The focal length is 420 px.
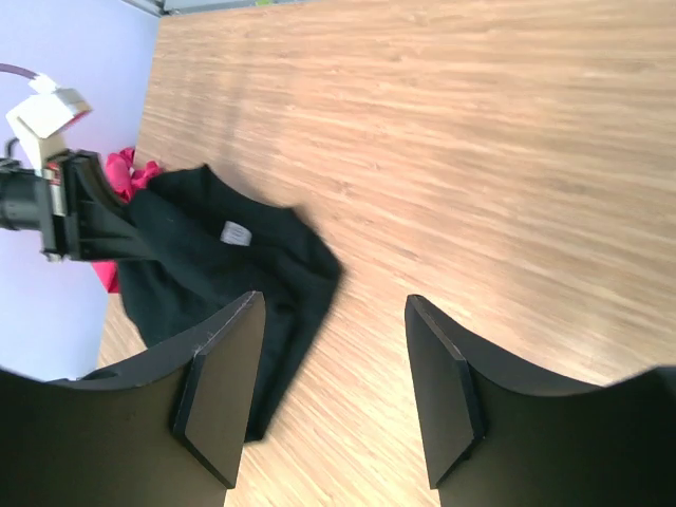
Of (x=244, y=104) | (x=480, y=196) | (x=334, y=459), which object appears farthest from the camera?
(x=244, y=104)

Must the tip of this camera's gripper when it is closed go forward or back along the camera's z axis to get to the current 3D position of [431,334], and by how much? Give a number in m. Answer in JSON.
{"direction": "back", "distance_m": 0.043}

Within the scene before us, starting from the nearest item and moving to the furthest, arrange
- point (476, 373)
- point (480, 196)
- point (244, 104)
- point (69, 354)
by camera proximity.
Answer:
point (476, 373) → point (480, 196) → point (244, 104) → point (69, 354)

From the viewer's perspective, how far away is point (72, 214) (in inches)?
15.09

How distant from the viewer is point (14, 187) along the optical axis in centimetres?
36.8

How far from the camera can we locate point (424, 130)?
1.003ft

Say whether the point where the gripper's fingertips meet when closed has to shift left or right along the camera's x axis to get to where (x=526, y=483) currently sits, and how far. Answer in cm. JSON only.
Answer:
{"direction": "right", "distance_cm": 3.0}

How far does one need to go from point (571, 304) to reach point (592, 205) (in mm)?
57

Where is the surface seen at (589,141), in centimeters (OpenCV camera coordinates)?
(14.1, -6.3, 23.1)

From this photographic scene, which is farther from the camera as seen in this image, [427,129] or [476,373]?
[427,129]

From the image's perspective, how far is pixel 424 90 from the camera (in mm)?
308

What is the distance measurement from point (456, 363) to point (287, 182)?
13.67 inches

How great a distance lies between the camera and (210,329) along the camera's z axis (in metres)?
0.10

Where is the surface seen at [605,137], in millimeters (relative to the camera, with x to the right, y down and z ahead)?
(147, -64, 226)

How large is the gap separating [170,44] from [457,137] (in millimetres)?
524

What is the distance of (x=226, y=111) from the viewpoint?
0.49 m

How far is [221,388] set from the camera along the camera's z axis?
9.7 cm

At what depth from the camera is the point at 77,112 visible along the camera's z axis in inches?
13.99

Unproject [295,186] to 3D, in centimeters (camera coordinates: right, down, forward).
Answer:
(-4.3, -6.5, 40.3)

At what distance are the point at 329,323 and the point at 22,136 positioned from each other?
1.002 ft

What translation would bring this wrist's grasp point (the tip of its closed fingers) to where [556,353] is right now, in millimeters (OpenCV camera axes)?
(128, 40, 88)

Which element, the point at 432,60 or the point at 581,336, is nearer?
the point at 581,336

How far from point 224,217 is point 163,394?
39.9cm

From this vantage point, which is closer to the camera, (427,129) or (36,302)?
(427,129)

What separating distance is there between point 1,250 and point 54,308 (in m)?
0.14

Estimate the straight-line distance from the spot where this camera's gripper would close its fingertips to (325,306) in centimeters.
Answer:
21.2

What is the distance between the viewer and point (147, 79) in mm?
715
